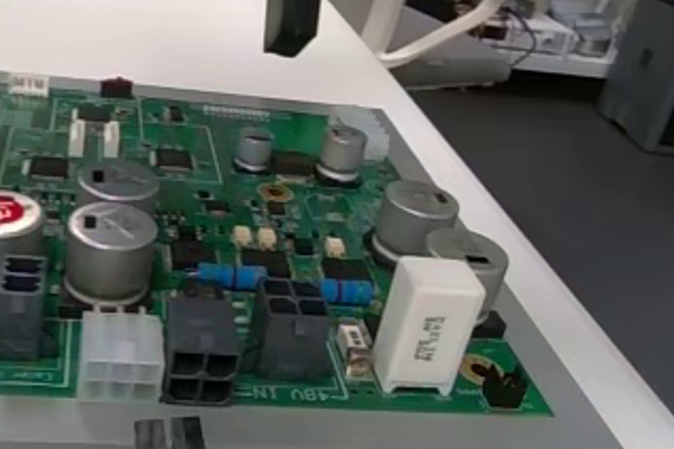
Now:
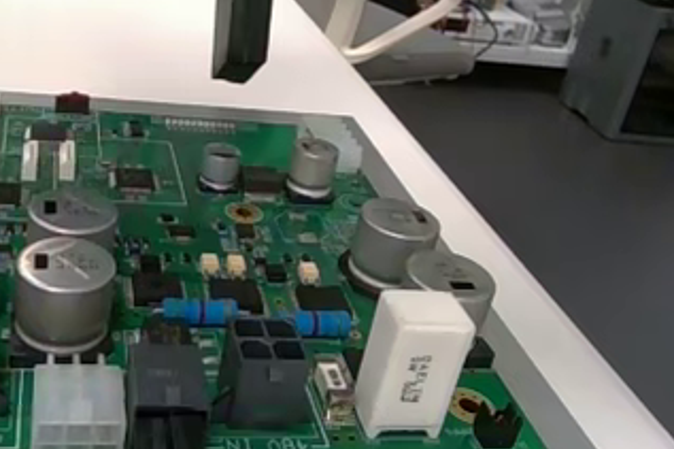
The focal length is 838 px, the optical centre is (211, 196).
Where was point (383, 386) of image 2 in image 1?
[399, 344]
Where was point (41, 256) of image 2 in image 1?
[90, 217]
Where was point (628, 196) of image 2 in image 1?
[664, 210]
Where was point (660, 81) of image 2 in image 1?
out of view
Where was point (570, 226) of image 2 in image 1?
[604, 238]
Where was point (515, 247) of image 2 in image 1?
[547, 257]
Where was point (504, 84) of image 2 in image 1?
[541, 93]
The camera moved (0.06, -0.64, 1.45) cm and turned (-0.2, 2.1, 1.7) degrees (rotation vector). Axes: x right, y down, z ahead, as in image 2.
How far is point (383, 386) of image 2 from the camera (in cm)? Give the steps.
Match in image 1: (399, 344)
Lens distortion: small
Corrected for the turn = (399, 344) rotated by (0.2, -2.1, -1.7) degrees = (371, 335)
Disparity in y = 335 - 386 = -51 px
Pixels from centre = 335 - 196 = 139 px
Depth = (focal length * move down - pixels from centre * move ahead) / disparity = (838 * (-0.64) - 139 * 1.45) / (-51) = (-536.32 - 201.55) / (-51) = -737.87 / (-51) = 14.5 cm
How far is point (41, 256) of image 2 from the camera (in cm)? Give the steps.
Match in image 1: (90, 217)
Lens distortion: small
Corrected for the turn = (90, 217) rotated by (0.2, -2.1, -1.7) degrees = (59, 218)
Disparity in y = 218 - 256 = -38 px
Pixels from centre = 218 - 196 = 22 px
Depth = (focal length * move down - pixels from centre * move ahead) / disparity = (838 * (-0.64) - 22 * 1.45) / (-38) = (-536.32 - 31.9) / (-38) = -568.22 / (-38) = 15.0 cm
